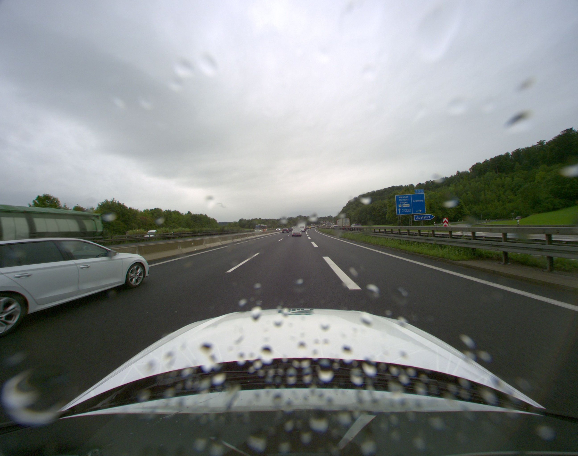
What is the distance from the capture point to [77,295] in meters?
4.31

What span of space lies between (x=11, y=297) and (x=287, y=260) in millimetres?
8250

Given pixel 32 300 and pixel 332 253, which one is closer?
pixel 32 300

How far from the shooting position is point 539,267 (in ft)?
22.0

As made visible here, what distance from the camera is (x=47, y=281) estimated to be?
12.3 ft

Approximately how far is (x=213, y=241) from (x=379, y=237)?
14.6 metres

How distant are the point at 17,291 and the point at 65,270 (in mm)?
747

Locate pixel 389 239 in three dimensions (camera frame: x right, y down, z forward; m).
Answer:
(7.14, 0.90, 16.05)

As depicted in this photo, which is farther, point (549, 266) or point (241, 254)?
point (241, 254)

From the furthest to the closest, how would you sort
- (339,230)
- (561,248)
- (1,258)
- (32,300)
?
(339,230) > (561,248) > (32,300) > (1,258)

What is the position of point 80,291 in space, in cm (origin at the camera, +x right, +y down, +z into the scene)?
(-427, 130, 435)

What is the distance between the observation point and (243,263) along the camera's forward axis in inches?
373

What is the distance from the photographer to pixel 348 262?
30.8 ft

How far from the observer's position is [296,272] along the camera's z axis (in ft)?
24.5

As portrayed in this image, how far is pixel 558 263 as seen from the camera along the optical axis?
661 cm

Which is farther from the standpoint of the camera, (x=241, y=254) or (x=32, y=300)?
(x=241, y=254)

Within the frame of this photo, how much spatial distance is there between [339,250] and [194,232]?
132ft

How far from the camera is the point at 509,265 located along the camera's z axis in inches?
285

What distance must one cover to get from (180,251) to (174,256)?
1.31 m

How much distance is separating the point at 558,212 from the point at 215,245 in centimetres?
10914

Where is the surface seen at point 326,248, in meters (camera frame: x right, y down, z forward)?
(2.43, 1.56, 15.84)

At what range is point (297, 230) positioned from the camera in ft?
123

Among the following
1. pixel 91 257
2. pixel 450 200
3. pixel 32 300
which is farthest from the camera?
pixel 450 200
